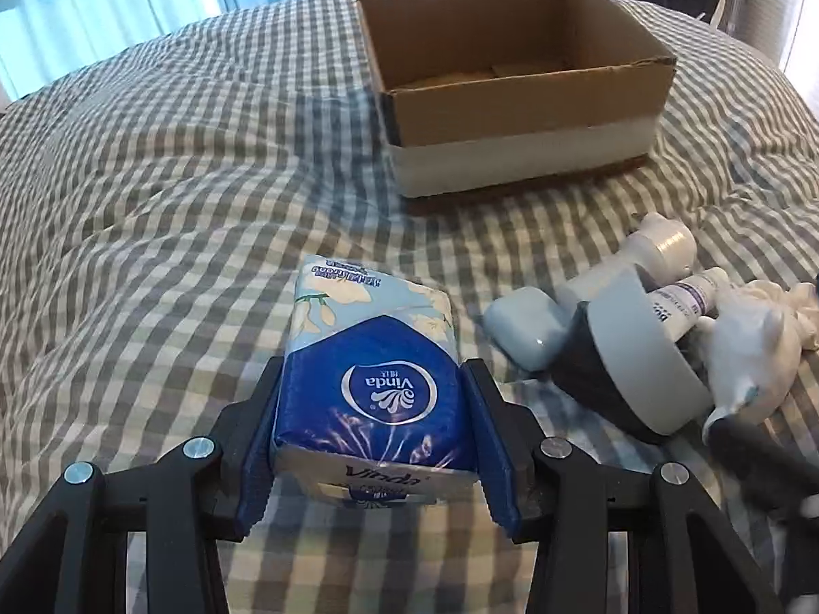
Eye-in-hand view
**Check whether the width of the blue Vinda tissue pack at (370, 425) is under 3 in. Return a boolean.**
true

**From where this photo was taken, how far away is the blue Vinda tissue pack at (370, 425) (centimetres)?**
8.8 cm

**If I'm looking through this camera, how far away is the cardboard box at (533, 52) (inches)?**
15.2 in

